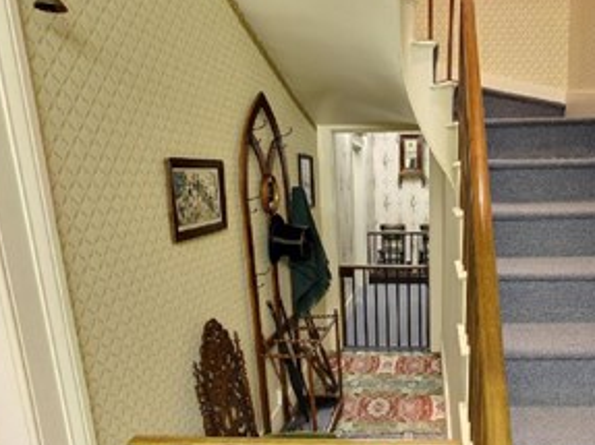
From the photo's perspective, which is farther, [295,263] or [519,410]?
[295,263]

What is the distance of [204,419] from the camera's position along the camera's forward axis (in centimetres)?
222

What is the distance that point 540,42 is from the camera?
11.1ft

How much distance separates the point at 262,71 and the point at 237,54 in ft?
1.22

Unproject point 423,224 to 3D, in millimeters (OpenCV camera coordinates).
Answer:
(2068, 23, 7905)

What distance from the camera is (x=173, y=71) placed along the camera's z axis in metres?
2.20

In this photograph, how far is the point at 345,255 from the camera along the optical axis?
6.44 m

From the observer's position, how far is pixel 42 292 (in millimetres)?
1429

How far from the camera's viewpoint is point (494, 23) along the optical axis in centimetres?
350

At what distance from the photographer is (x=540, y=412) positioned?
1.44 meters

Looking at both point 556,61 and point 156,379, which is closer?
point 156,379

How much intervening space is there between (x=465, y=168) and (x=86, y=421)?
4.69 feet

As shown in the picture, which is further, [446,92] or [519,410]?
[446,92]

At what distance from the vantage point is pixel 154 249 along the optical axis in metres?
2.01

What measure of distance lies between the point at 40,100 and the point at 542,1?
321cm

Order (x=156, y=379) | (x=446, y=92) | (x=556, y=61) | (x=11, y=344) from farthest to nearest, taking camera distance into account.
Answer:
1. (x=556, y=61)
2. (x=446, y=92)
3. (x=156, y=379)
4. (x=11, y=344)

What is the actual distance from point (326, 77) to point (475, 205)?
236 centimetres

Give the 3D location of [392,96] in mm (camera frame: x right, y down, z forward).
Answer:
(647, -813, 3311)

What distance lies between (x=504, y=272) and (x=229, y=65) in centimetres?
174

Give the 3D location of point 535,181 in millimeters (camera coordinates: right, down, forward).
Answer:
(1067, -197, 2094)

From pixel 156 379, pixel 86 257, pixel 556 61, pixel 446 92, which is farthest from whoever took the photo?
pixel 556 61

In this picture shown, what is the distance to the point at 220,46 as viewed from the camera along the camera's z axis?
8.71 ft

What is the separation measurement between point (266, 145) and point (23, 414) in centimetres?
214
